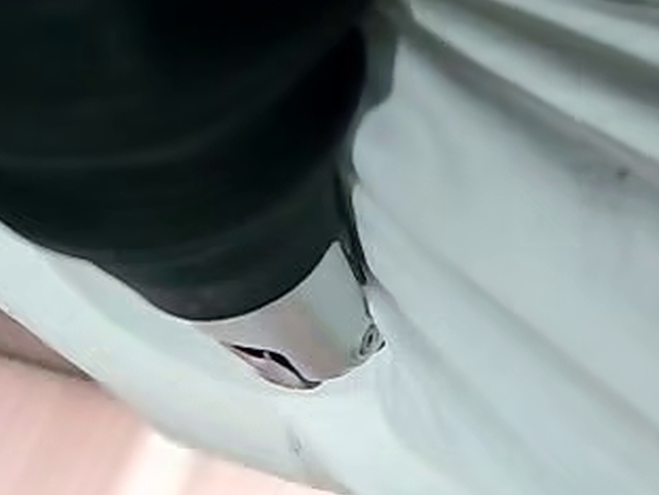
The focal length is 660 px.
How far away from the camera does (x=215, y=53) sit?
2.84 inches

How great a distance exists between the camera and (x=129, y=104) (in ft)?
0.245

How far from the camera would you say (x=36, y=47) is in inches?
2.93

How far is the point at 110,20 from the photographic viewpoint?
0.069 m

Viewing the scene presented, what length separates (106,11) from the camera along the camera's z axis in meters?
0.069
